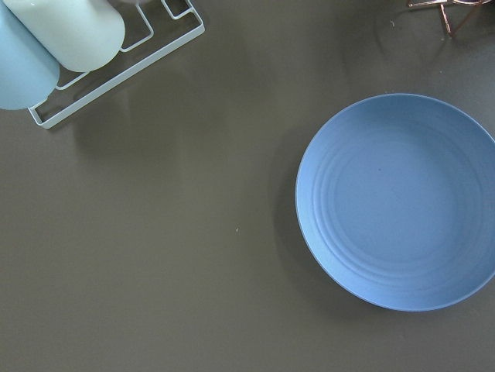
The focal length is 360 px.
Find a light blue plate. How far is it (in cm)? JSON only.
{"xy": [396, 185], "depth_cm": 39.8}
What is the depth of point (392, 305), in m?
0.36
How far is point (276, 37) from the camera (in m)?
0.43
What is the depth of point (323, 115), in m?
0.42
